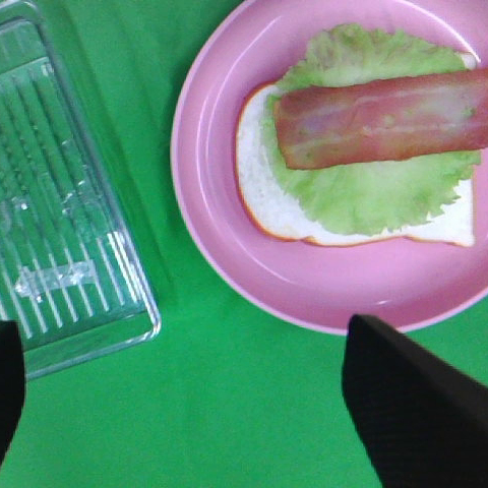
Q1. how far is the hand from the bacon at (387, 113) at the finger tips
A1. 0.211 m.

